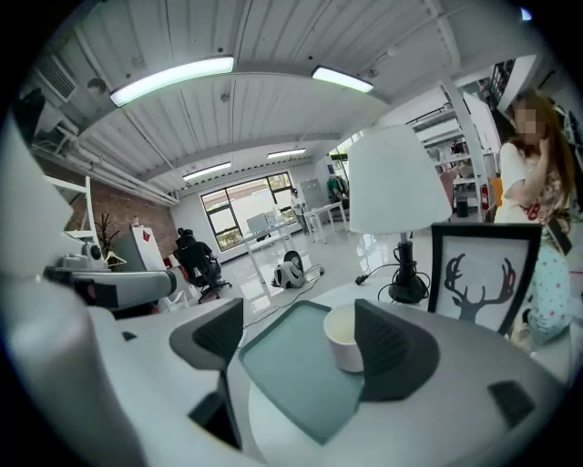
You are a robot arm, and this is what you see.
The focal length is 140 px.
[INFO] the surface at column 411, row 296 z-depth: 0.24 m
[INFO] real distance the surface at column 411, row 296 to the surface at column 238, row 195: 5.01 m
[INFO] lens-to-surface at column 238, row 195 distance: 4.48 m
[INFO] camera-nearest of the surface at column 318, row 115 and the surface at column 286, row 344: The surface at column 286, row 344
